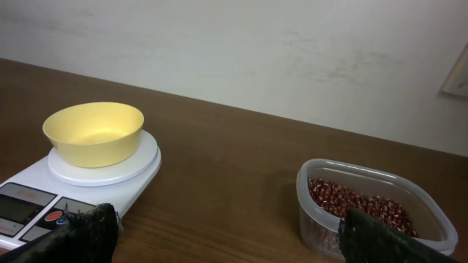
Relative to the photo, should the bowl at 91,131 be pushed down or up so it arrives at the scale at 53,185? down
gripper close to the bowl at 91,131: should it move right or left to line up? left
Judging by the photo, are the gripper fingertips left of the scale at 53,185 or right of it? right
